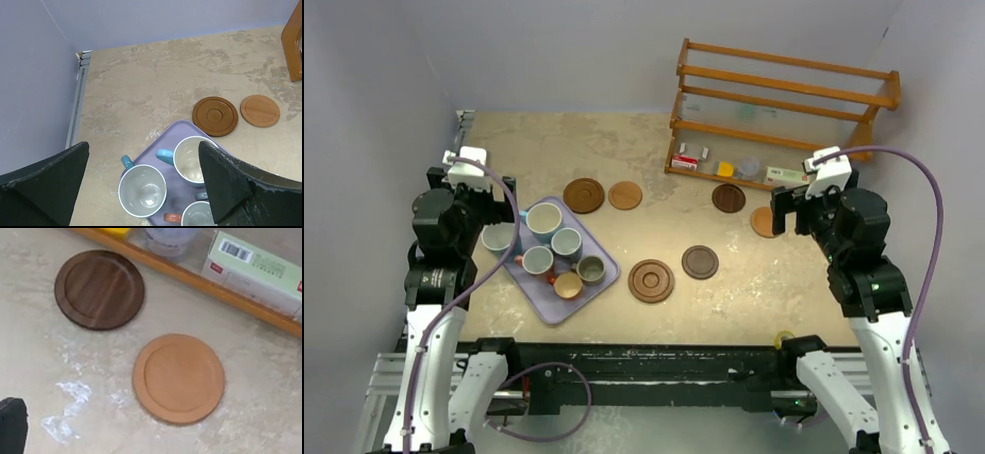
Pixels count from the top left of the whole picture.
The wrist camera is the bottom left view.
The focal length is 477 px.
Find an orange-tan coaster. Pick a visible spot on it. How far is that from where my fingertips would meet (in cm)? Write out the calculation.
Where the fingertips would meet: pixel (166, 405), depth: about 15.0 cm
Orange-tan coaster: pixel (178, 378), depth: about 46.2 cm
Forward = object depth - fingertip depth = 46.2 - 15.0 = 31.2 cm
Right of the fingertips: about 0.9 cm
Down from the fingertips: about 0.7 cm
Straight-line distance = sqrt(forward^2 + right^2 + down^2) = sqrt(31.2^2 + 0.9^2 + 0.7^2) = 31.2 cm
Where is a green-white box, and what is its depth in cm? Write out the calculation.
Location: (265, 274)
Opposite edges: (251, 298), (272, 253)
Size in pixels = sqrt((272 - 251)^2 + (298 - 253)^2) = 50 px
Actual size: about 4.8 cm
Depth = focal length * actual size / size in pixels = 477 * 4.8 / 50 = 45.8 cm
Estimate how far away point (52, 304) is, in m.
0.471
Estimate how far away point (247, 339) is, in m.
0.494
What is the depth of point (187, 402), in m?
0.455
